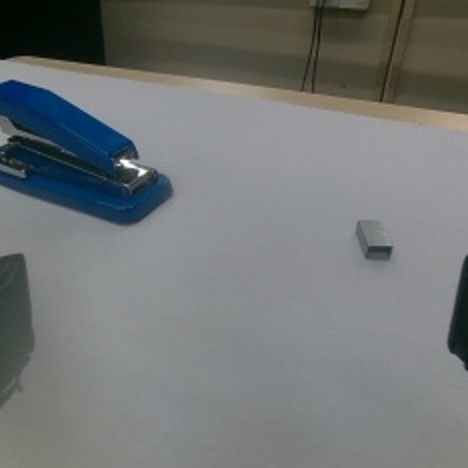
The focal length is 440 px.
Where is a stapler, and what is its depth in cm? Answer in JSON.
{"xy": [67, 163], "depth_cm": 27.3}
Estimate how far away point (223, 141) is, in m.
0.34
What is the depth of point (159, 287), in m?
0.21
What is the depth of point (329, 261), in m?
0.22
